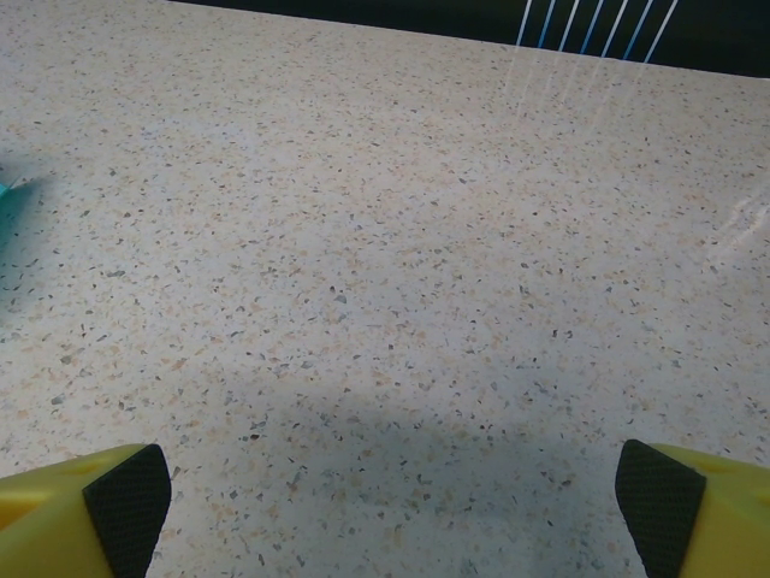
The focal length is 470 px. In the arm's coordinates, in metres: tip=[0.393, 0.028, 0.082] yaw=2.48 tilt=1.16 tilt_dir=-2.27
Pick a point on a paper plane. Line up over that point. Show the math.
Paper plane: at (3, 189)
Spot straight below the gripper: (374, 549)
Error right in the image ≈ -0.182 m
Error up in the image ≈ 0.150 m
Image right, in the arm's axes = (cos(yaw), sin(yaw)) = (cos(2.48), sin(2.48)) = (-0.789, 0.614)
Image up, in the arm's axes = (-sin(yaw), cos(yaw)) = (-0.614, -0.789)
Move = error right * image right + error up * image up = -0.182 * (-0.789, 0.614) + 0.150 * (-0.614, -0.789) = (0.051, -0.230) m
New position = tip + move = (0.393, 0.028) + (0.051, -0.230) = (0.444, -0.202) m
Distance to move = sqrt(0.051^2 + (-0.230)^2) = 0.236 m
Lined up already (within 0.02 m)? 0.236 >= 0.02, so no
